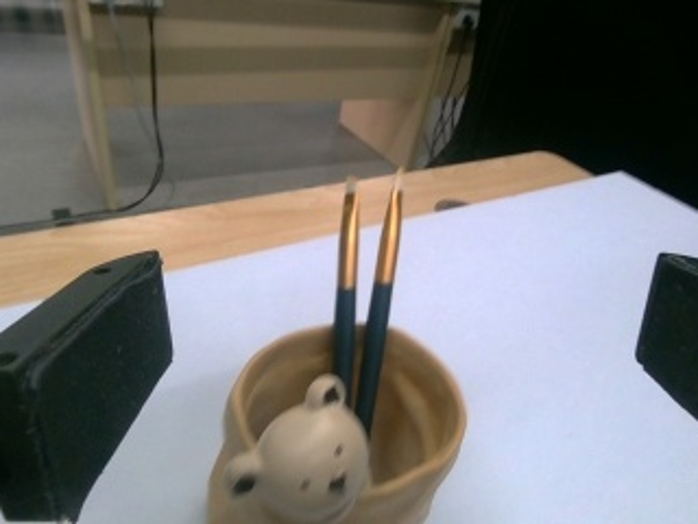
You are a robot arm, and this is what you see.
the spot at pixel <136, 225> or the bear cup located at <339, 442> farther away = The spot at pixel <136, 225>.
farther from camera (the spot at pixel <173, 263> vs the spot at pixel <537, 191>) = The spot at pixel <537, 191>.
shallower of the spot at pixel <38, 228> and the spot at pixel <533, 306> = The spot at pixel <533, 306>.
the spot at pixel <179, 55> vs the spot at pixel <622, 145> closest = The spot at pixel <622, 145>.
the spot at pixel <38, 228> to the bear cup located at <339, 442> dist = 159.8 centimetres.
